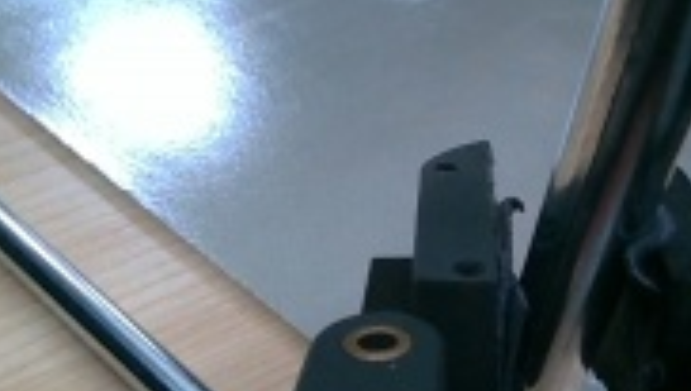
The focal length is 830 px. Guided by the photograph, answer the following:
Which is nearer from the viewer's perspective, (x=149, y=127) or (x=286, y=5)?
(x=149, y=127)

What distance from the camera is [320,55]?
0.902ft

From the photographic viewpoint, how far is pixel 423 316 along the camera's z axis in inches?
3.14

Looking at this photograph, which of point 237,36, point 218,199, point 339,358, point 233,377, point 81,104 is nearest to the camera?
point 339,358

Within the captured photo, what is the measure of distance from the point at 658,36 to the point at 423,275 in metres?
0.03

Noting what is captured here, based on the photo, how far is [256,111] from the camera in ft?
0.82

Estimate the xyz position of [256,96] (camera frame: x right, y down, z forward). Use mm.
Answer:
(-26, -30, 256)

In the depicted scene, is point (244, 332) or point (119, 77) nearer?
point (244, 332)

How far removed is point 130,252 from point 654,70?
158 mm

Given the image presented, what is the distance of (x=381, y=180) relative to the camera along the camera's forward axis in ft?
0.76

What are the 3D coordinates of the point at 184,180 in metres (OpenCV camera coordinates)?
(-0.042, -0.004, 0.227)

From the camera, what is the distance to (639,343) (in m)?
0.08

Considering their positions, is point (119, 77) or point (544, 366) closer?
point (544, 366)

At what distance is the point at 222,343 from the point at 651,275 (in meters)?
0.12

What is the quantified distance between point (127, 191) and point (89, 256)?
0.02 metres

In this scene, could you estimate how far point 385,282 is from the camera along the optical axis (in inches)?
3.66

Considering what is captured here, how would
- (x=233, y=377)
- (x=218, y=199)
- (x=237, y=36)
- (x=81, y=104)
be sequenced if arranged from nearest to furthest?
(x=233, y=377) < (x=218, y=199) < (x=81, y=104) < (x=237, y=36)

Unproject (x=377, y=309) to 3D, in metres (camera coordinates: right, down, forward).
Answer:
(0.004, 0.012, 0.090)

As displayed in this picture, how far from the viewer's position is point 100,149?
235mm

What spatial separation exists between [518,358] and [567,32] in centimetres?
22.8

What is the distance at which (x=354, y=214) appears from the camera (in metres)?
0.22

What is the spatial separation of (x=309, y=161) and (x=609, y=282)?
15.5cm

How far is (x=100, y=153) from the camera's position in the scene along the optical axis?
9.18 inches
